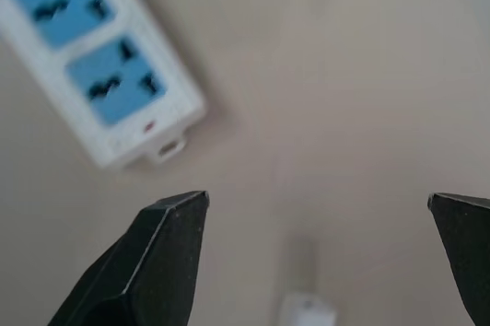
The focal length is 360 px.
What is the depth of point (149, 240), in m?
0.068
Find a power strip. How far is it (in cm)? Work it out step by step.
Pixel: (76, 21)
Endpoints: (40, 83), (147, 10)
Size in pixels = √((147 - 40)² + (83 - 10)²) = 130 px
Real size ≈ 6.5 cm
Depth = focal length · real size / size in pixels = 360 · 6.5 / 130 = 18.0 cm
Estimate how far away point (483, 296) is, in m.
0.078
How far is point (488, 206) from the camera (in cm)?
7.8
